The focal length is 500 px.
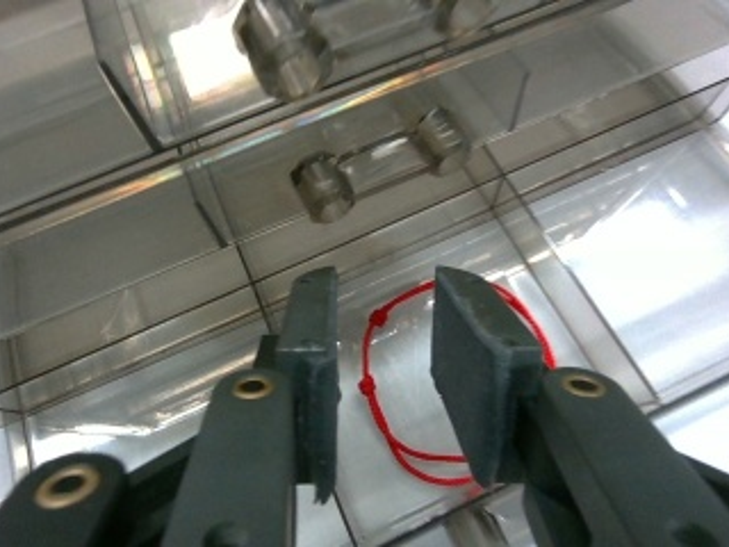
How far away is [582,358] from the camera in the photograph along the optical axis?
13.2 cm

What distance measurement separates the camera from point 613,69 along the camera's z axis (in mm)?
113

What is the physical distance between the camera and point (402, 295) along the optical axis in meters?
0.140

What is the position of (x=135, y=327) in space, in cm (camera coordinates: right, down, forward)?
(-6.7, 1.5, 14.1)

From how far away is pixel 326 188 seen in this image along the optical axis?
0.306 feet

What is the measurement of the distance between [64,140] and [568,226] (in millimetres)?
131

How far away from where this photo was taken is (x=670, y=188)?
0.501 feet

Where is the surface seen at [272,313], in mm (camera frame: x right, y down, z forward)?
(-27, 11, 141)

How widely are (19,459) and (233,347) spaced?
63mm

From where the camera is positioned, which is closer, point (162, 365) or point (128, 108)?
point (128, 108)

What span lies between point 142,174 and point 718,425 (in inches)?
5.63

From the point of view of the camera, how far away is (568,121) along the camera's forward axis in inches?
6.42

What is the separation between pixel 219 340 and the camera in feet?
0.455

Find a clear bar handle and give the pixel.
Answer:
(377, 172)

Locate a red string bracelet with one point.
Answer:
[365, 384]

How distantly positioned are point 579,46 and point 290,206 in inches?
2.64

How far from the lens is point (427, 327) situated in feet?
0.452

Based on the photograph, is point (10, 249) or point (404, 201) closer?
point (10, 249)

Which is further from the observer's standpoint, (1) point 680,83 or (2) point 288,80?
(1) point 680,83
